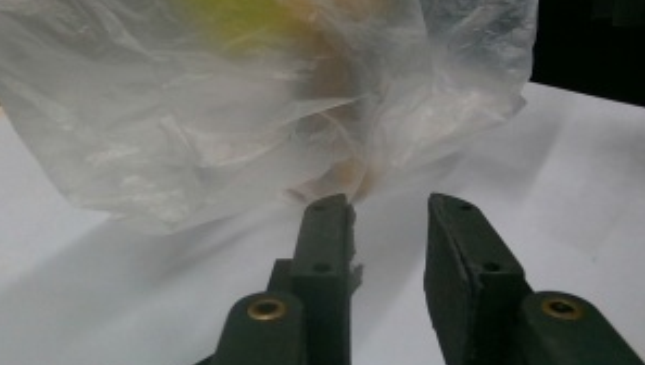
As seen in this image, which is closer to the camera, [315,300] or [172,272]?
[315,300]

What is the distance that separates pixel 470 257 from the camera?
0.255 ft

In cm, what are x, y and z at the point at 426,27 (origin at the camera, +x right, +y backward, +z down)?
(6.8, -30.8, -10.1)

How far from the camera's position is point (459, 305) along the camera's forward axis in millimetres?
79

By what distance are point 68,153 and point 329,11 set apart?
0.386 feet

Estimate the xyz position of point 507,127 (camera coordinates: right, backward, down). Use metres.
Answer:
(0.176, -0.444, -0.053)

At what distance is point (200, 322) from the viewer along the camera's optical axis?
0.22 meters

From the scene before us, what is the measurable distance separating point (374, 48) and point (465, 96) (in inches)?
5.07

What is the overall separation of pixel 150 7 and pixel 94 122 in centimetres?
5.1

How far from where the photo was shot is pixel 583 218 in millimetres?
314

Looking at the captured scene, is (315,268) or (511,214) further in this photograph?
(511,214)

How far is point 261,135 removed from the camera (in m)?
0.20

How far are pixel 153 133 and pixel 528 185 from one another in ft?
0.90

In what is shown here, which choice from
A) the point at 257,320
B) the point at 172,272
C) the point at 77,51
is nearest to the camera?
the point at 257,320

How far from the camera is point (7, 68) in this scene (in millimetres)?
170

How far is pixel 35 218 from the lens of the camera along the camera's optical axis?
0.942 ft

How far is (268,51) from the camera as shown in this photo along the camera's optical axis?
0.19m

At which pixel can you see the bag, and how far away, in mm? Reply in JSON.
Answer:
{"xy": [242, 74], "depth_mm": 187}
